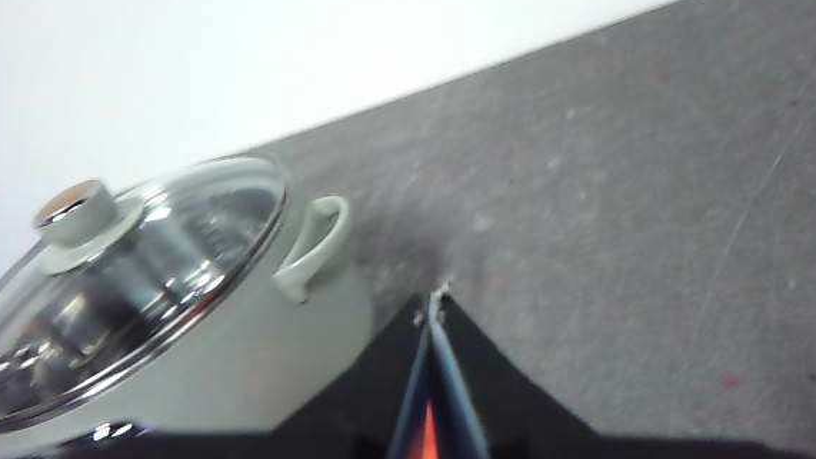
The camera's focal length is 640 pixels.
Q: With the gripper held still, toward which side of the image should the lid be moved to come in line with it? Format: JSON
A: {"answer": "right"}
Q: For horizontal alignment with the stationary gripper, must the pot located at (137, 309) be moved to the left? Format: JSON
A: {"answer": false}
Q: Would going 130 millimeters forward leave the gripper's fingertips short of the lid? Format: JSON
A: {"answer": true}
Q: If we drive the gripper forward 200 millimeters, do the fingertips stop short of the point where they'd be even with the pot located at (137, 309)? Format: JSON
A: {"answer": true}
